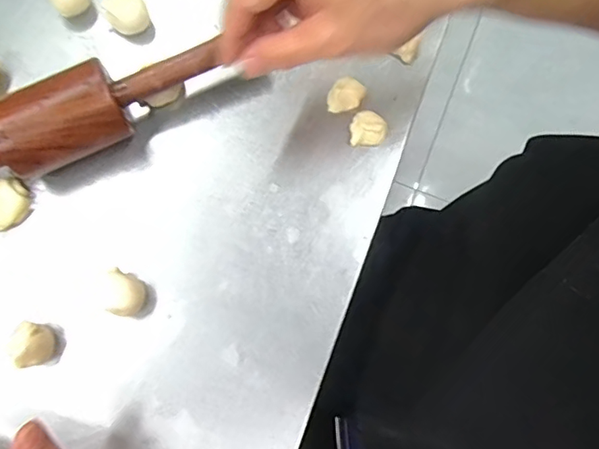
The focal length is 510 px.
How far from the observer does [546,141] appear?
1.292 ft

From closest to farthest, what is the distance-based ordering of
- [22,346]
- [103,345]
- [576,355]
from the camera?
[576,355] < [22,346] < [103,345]

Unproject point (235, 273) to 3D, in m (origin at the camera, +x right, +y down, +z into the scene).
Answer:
(-0.049, 0.037, 0.385)

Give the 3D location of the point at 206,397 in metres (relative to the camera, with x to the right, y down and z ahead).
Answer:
(-0.068, 0.126, 0.367)

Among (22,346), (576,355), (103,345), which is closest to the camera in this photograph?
(576,355)

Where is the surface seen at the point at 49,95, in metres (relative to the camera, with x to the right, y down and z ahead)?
(-0.172, -0.089, 0.342)

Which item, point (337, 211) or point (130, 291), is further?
point (337, 211)

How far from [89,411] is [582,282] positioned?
0.340 metres

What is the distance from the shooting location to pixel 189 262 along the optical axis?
389 millimetres

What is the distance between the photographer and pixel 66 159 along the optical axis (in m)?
0.367

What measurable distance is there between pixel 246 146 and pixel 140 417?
220mm

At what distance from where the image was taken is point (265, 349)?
0.374 m

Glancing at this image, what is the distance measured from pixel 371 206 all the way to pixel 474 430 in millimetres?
170

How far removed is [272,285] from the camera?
1.260 feet

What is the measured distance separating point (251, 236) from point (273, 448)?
0.153 meters

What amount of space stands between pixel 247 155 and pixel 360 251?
11.7cm

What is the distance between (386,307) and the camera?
45.0 cm

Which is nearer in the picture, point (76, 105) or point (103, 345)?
point (76, 105)

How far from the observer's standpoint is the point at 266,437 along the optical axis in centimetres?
36.2

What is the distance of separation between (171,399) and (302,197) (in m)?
0.179

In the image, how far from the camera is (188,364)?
0.373m

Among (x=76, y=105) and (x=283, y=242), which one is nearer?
(x=76, y=105)

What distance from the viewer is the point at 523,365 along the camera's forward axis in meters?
0.310
